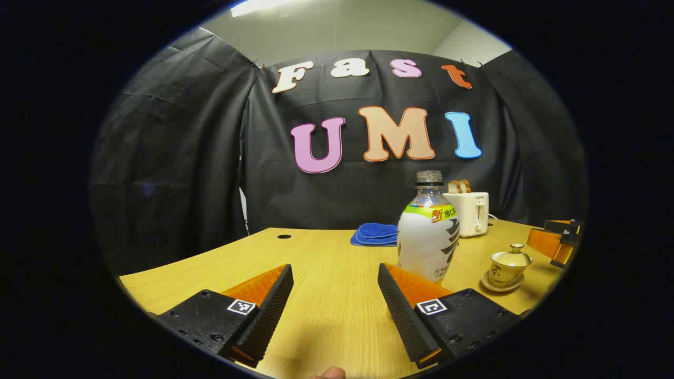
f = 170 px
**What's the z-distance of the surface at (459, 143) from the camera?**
It's roughly 26.5 inches from the lens.

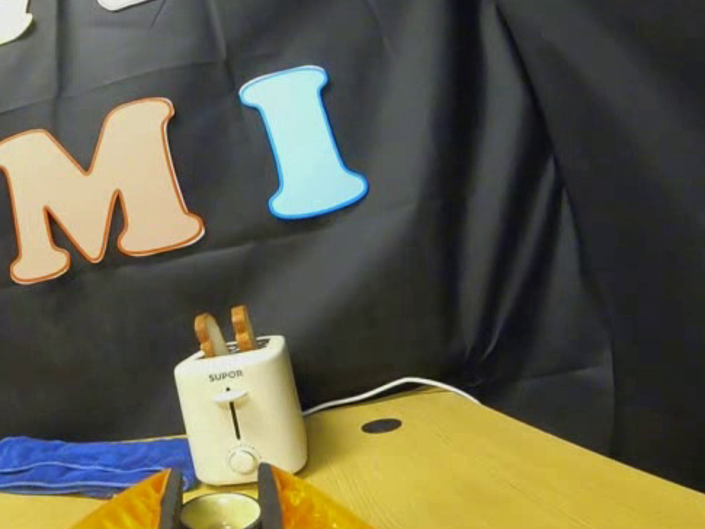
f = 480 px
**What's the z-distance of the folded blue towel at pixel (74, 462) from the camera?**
It's roughly 18.7 inches from the lens.

